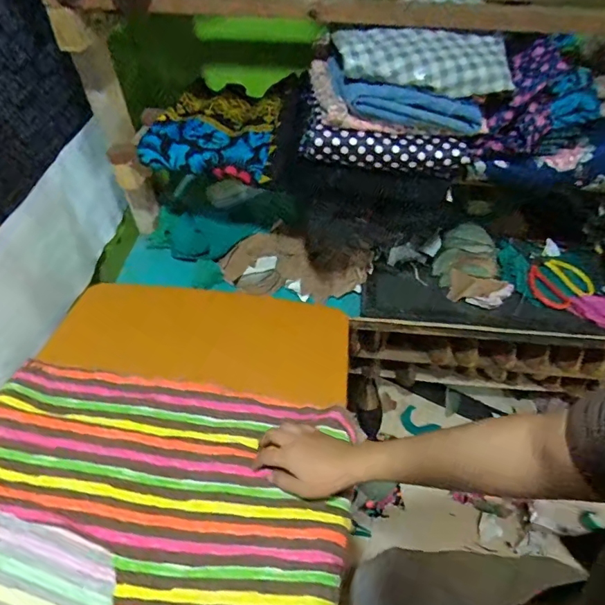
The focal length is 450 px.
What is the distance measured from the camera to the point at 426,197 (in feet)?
2.435

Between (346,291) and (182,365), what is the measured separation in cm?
37.0

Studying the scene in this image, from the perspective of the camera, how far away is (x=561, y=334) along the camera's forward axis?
84.9cm

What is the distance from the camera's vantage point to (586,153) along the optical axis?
2.236 ft

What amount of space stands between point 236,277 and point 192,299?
4.19 inches

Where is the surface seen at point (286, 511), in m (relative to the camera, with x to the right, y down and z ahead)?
(-0.019, 0.248, 0.537)

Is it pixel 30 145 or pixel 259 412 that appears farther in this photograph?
pixel 30 145

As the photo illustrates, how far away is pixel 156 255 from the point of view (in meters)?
0.986

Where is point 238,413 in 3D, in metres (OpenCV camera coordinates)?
(-0.089, 0.154, 0.627)

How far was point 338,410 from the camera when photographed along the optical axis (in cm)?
62.2

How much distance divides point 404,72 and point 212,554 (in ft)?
2.065

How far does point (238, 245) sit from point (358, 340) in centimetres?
35.8

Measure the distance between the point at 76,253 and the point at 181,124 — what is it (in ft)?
1.022

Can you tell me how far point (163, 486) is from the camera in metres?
0.563

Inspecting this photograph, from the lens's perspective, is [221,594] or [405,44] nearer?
[221,594]

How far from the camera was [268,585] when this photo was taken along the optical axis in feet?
1.602

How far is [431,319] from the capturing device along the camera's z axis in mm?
861

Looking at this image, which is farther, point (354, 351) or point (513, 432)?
point (354, 351)

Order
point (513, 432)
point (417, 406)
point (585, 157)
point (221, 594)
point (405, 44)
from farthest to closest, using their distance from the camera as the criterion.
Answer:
point (417, 406), point (585, 157), point (405, 44), point (221, 594), point (513, 432)

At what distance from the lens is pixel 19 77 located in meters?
0.689

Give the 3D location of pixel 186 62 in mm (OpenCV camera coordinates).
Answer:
(-270, -558, 1055)

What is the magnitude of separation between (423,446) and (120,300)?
0.629 m

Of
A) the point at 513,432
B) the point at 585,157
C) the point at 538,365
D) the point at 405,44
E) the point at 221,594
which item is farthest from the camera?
the point at 538,365
